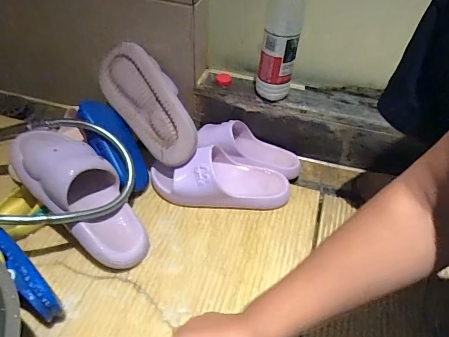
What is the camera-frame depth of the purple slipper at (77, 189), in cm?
56.3
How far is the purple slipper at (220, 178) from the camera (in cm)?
65.5
